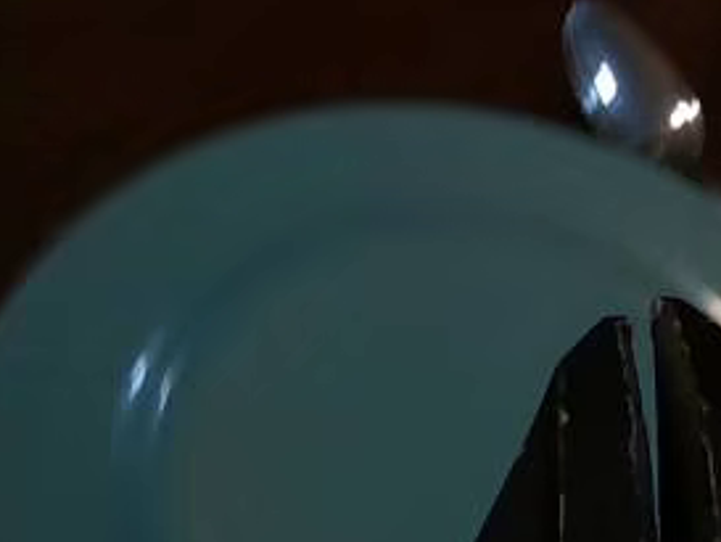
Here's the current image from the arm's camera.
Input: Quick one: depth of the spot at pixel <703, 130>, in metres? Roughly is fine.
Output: About 0.33 metres from the camera.
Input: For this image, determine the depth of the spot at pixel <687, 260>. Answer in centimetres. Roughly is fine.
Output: I'd estimate 29 centimetres.
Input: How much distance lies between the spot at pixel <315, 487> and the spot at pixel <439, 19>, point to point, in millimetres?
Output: I'd say 194 millimetres.
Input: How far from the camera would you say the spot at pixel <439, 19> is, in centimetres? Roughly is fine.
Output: Around 37 centimetres.
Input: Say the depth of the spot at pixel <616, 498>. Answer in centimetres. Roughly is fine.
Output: The camera is 8 centimetres from the spot at pixel <616, 498>.
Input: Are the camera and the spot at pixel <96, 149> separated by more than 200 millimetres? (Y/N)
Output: Y.
